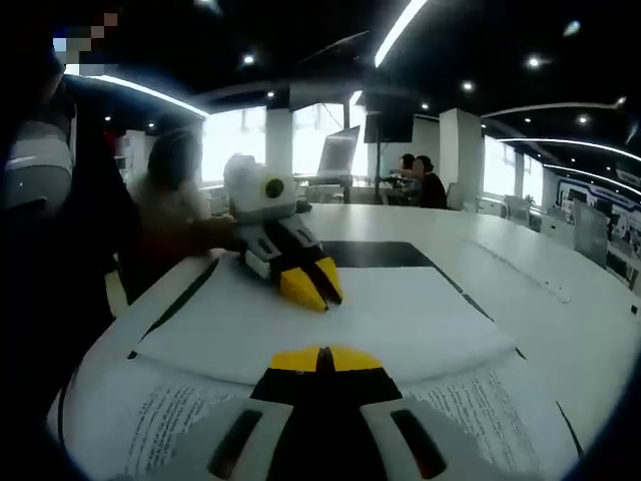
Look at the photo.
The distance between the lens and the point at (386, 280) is 24 cm.
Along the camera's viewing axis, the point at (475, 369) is 10 cm out.
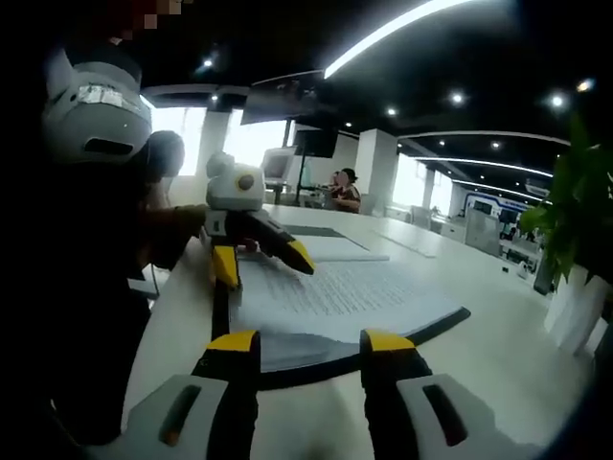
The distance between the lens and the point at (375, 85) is 257 cm.
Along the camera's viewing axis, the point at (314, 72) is 89 cm out.
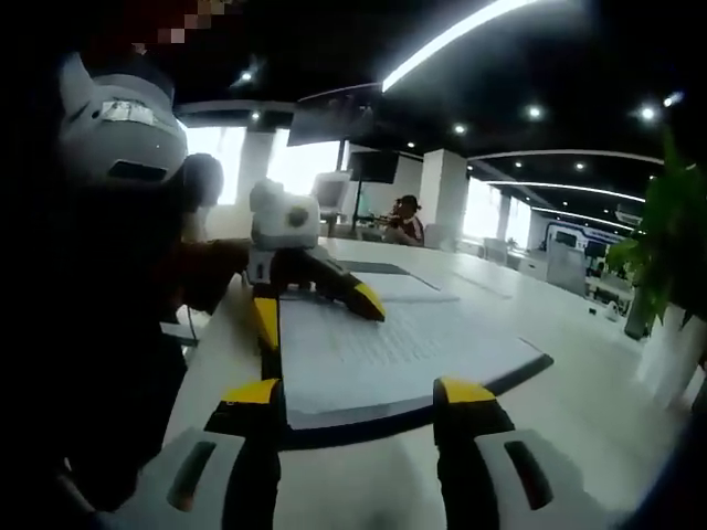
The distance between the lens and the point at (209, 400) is 11 cm.
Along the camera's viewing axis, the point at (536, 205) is 523 cm out.
